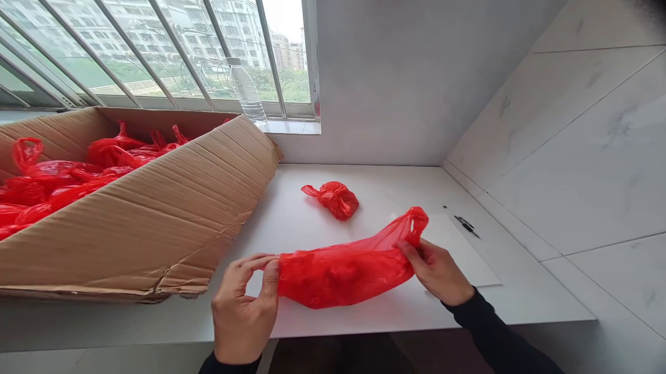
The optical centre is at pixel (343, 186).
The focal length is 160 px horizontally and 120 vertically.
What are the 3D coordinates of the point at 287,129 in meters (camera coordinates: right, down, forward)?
(-0.240, -0.325, 0.702)

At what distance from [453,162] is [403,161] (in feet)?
0.66

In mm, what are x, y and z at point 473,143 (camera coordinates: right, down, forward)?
(448, -200, 567)

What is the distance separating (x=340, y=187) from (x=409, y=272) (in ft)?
1.00

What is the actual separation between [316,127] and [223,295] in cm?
62.6

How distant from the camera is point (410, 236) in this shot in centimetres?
27.3

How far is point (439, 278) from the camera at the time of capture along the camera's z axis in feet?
0.72

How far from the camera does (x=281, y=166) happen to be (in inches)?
24.24

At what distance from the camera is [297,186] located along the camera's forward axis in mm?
559

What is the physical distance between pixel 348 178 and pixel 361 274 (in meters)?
0.39

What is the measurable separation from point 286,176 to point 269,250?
1.034ft

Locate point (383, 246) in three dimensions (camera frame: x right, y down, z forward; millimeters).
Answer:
(68, 137, 282)

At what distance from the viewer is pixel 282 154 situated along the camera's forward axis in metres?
0.59

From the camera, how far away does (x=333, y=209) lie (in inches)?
16.41

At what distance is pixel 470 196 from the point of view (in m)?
0.57

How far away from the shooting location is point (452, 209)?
506 millimetres

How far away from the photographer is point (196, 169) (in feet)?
0.97

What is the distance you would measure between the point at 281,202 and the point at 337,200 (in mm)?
213
